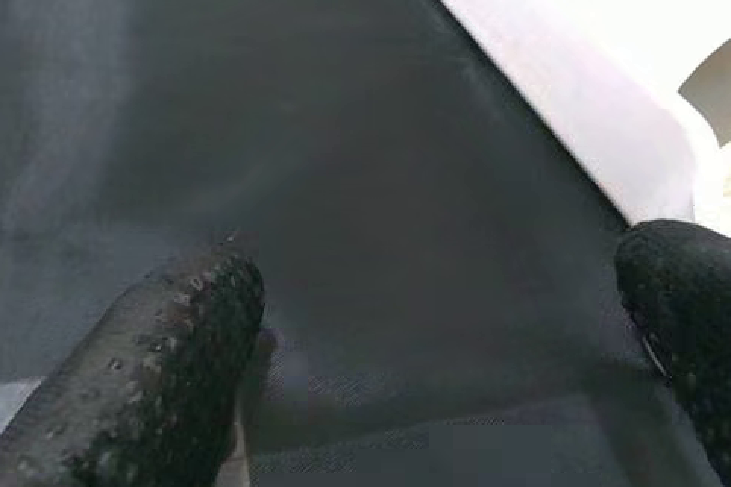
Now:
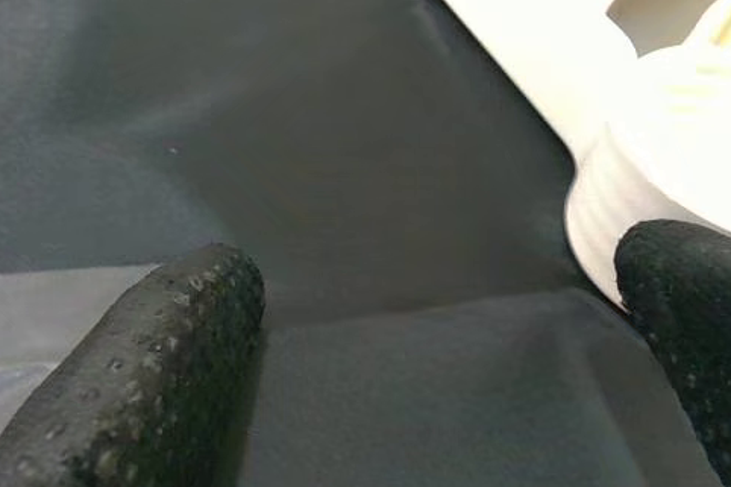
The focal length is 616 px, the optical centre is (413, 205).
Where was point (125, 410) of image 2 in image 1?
on the gripper
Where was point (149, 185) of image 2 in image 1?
hidden
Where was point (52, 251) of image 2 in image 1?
hidden
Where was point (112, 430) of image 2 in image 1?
on the gripper
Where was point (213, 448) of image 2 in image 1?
on the gripper
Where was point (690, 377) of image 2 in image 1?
on the gripper
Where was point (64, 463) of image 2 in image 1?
on the gripper
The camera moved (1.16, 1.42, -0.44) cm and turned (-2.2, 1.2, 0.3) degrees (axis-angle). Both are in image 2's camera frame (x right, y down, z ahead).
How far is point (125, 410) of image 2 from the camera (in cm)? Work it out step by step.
Match in image 1: it moves with the camera, so can't triangulate
Depth ≈ 6.1 cm
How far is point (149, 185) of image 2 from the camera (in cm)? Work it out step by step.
Match in image 1: hidden, so can't triangulate
Depth ≈ 13.1 cm
